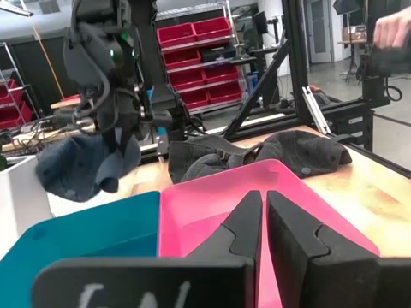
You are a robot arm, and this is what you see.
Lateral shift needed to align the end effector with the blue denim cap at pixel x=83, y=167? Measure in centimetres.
27.2 cm to the left
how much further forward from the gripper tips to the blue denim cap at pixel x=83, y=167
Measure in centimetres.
about 32.8 cm
